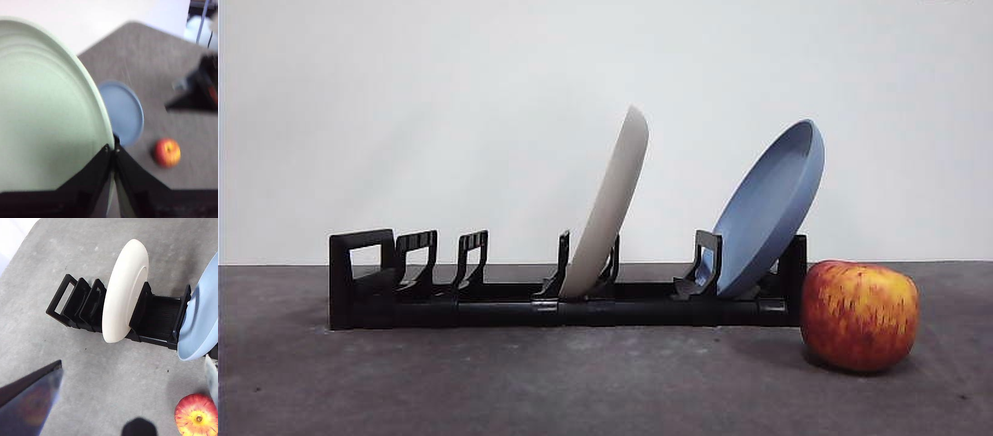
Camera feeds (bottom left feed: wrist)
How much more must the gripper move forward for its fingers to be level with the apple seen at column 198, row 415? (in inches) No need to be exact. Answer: Roughly 5 in.
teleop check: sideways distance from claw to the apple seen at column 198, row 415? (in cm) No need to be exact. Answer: 9 cm to the right.
